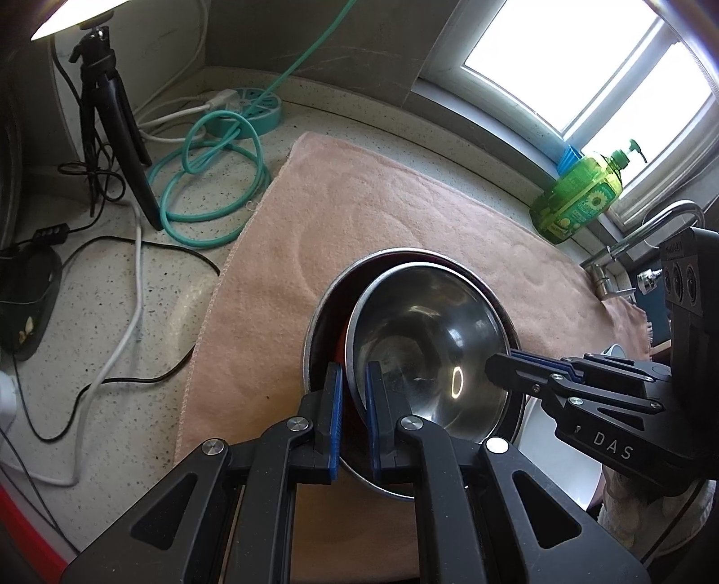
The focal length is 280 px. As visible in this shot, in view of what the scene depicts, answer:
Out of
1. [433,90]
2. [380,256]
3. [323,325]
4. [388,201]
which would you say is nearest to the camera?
[323,325]

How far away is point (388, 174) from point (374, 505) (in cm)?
32.6

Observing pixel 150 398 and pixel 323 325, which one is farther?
pixel 150 398

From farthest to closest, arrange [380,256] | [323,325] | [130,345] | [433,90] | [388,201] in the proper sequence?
[433,90] → [388,201] → [130,345] → [380,256] → [323,325]

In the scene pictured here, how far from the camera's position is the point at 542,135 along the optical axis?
421 mm

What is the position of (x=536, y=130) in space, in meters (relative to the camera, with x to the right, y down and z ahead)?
(0.390, -0.362, 0.416)

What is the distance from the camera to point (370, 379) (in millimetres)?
105

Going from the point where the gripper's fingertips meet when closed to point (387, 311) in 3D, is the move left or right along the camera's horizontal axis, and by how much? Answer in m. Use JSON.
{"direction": "right", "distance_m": 0.019}

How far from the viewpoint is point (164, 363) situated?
0.180m

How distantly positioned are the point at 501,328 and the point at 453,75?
49.6 centimetres

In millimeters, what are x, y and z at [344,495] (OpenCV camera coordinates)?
(-7, 137, 158)

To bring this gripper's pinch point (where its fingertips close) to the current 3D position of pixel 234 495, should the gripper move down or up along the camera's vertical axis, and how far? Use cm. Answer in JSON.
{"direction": "down", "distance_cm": 2.4}

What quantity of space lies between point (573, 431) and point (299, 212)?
0.244 meters

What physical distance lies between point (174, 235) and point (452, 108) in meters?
0.444

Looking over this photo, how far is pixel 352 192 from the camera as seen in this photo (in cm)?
26.3

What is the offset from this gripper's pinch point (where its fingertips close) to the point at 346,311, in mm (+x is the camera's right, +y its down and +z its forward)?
(-4, -28, 9)

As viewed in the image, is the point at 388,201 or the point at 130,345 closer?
the point at 130,345

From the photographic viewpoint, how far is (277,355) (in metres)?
0.183

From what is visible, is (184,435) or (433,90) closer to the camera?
(184,435)

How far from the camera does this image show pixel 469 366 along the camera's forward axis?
16.9 cm

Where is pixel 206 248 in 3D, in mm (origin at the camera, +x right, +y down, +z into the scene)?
(-136, -47, 227)

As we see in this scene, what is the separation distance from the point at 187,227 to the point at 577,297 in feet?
1.792

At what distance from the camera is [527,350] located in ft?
0.834

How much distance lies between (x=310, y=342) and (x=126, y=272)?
211mm

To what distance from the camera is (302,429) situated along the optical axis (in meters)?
0.076

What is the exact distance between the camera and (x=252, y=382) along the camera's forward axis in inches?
6.72

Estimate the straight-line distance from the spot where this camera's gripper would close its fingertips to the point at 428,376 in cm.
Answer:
6.8
